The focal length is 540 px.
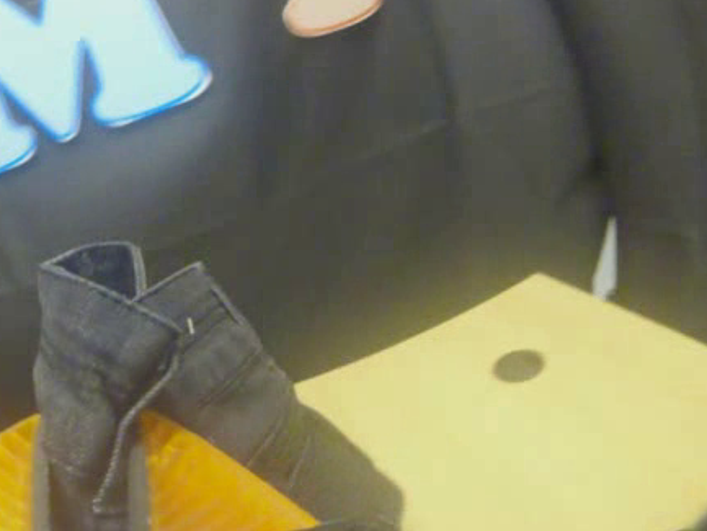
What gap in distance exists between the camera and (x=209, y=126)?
22.63 inches

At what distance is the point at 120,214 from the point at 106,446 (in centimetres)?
51.8

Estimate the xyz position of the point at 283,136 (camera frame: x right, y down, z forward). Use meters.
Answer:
(-0.082, -0.177, 0.623)

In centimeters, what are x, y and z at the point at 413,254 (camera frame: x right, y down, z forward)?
(8.5, -1.5, 73.4)

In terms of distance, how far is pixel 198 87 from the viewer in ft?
1.837

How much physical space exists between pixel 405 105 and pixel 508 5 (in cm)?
25.6

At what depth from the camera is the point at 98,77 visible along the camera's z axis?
1.691 ft

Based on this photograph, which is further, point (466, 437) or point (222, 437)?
point (466, 437)

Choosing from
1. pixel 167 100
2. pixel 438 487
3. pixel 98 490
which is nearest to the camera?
pixel 98 490

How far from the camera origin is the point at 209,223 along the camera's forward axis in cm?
60.9

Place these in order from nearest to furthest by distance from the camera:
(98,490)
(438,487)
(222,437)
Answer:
(98,490) → (222,437) → (438,487)

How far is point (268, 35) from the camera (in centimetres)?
58.1

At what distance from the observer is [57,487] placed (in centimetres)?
9.2

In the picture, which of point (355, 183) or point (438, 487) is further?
point (355, 183)

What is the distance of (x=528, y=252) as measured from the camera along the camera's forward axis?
0.819 m

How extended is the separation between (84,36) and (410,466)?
2.050 feet

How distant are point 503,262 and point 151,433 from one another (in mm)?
747

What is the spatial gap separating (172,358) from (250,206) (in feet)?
1.716

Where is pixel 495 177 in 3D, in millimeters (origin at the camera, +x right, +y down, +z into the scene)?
(222, -130, 763)

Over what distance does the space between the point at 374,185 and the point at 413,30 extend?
244mm

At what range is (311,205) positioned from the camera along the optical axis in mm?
658

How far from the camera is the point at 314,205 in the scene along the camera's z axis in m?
0.659

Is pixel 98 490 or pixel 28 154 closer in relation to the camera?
pixel 98 490
